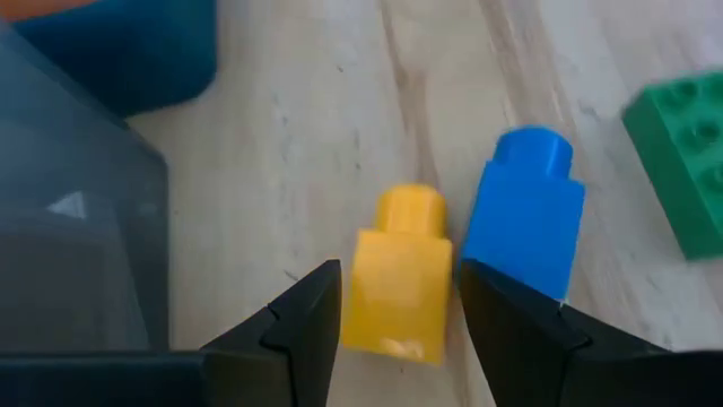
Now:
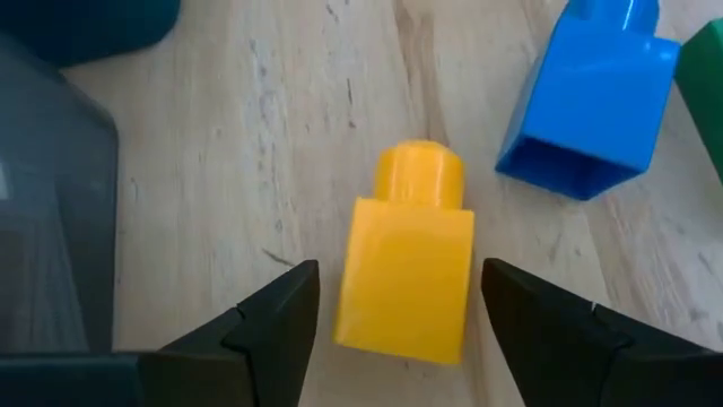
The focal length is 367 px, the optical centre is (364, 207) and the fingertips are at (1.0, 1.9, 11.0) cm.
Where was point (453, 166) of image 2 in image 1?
[436, 204]
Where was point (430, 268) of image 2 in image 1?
[416, 285]
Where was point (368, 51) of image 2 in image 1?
[372, 106]
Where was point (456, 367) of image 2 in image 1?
[442, 369]
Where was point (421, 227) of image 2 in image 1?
[409, 253]
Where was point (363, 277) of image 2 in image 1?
[366, 292]
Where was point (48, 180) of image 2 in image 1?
[113, 205]
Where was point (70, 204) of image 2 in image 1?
[131, 224]
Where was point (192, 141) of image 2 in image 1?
[226, 177]
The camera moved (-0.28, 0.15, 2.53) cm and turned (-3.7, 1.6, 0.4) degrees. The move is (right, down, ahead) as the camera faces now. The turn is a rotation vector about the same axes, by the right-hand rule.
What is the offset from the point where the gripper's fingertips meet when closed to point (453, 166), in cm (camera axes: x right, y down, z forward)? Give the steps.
Match in image 1: (436, 204)
Lens distortion: small
Without the rotation = (436, 204) rotated by (3.7, -1.6, -0.4) degrees = (425, 180)
Disparity in x = 425 - 453 = -28 px
Pixels from centre = 425 - 364 = 61 px
Depth = (focal length · move right - pixels from centre · move ahead) / disparity = (367 · (-0.28) - 61 · 2.53) / (-28) = (-102.76 - 154.33) / (-28) = -257.09 / (-28) = 9.2 cm
Right of the camera = (x - centre x) · depth / focal length = (453 - 364) · 9.2 / 367 = 2.2 cm
Down from the camera = (y - centre y) · depth / focal length = (166 - 207) · 9.2 / 367 = -1.0 cm
Offset = (right, down, depth) - fingertips = (2.2, -1.0, 9.2) - (1.0, 1.9, 11.0) = (1.2, -2.9, -1.8) cm
Between the fingers? no
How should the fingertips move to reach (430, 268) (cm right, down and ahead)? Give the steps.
Match in image 1: (416, 285)
Lens distortion: small
Without the rotation = (416, 285) rotated by (3.7, -1.6, -0.4) degrees = (405, 260)
Disparity in x = 405 - 430 = -25 px
Pixels from centre = 405 - 364 = 41 px
Depth = (focal length · move right - pixels from centre · move ahead) / disparity = (367 · (-0.28) - 41 · 2.53) / (-25) = (-102.76 - 103.73) / (-25) = -206.49 / (-25) = 8.3 cm
Right of the camera = (x - centre x) · depth / focal length = (430 - 364) · 8.3 / 367 = 1.5 cm
Down from the camera = (y - centre y) · depth / focal length = (268 - 207) · 8.3 / 367 = 1.4 cm
Offset = (right, down, depth) - fingertips = (1.5, 1.4, 8.3) - (1.0, 1.9, 11.0) = (0.5, -0.5, -2.7) cm
Between the fingers? maybe
